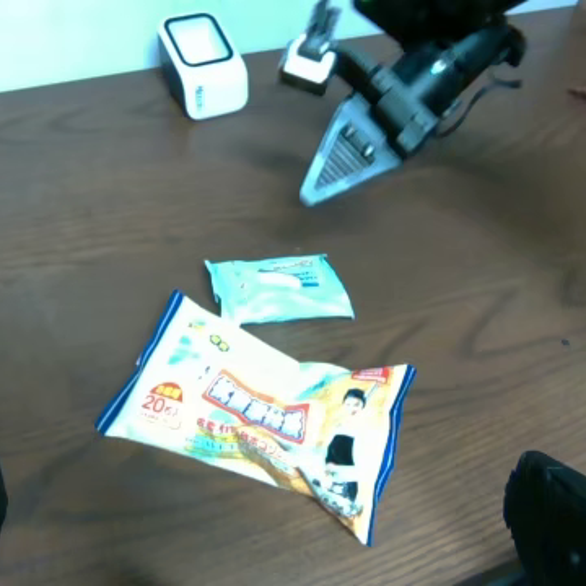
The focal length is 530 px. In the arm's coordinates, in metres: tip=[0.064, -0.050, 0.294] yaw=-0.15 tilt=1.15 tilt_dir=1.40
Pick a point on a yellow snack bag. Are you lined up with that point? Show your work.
Yellow snack bag: pixel (285, 420)
Where the gripper would land if lowered straight down: below the image
Offset right in the image ~ 0.044 m
Offset up in the image ~ 0.153 m
Image right, in the arm's axes = (cos(yaw), sin(yaw)) = (cos(-0.15), sin(-0.15)) = (0.989, -0.149)
Image up, in the arm's axes = (-sin(yaw), cos(yaw)) = (0.149, 0.989)
Move = offset right * image right + offset up * image up = 0.044 * (0.989, -0.149) + 0.153 * (0.149, 0.989) = (0.066, 0.145) m
Goal = tip + move = (0.064, -0.050) + (0.066, 0.145) = (0.130, 0.095) m
Length of the move = sqrt(0.066**2 + 0.145**2) = 0.159 m
Lined up (within 0.02 m)? 0.159 >= 0.02, so no
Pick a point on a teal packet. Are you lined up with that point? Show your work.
Teal packet: pixel (274, 290)
Where the gripper would land if lowered straight down: below the image
Offset right in the image ~ 0.038 m
Offset up in the image ~ 0.294 m
Image right, in the arm's axes = (cos(yaw), sin(yaw)) = (cos(-0.15), sin(-0.15)) = (0.989, -0.149)
Image up, in the arm's axes = (-sin(yaw), cos(yaw)) = (0.149, 0.989)
Move = offset right * image right + offset up * image up = 0.038 * (0.989, -0.149) + 0.294 * (0.149, 0.989) = (0.081, 0.285) m
Goal = tip + move = (0.064, -0.050) + (0.081, 0.285) = (0.145, 0.235) m
Length of the move = sqrt(0.081**2 + 0.285**2) = 0.296 m
Lined up (within 0.02 m)? 0.296 >= 0.02, so no
